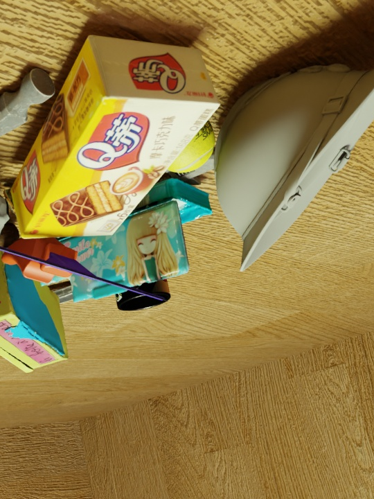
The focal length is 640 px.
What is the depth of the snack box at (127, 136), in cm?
59.4
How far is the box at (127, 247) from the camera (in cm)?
81.3
